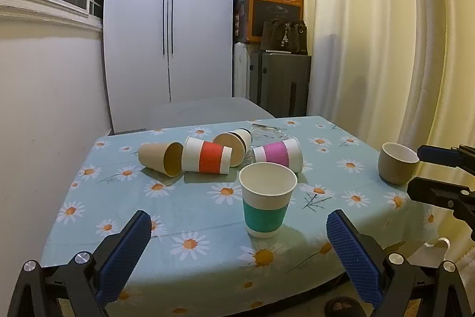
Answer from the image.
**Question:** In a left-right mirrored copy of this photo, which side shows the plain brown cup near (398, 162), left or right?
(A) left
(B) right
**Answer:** (A) left

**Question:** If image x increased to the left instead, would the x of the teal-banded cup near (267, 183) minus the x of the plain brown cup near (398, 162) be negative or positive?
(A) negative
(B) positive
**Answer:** (B) positive

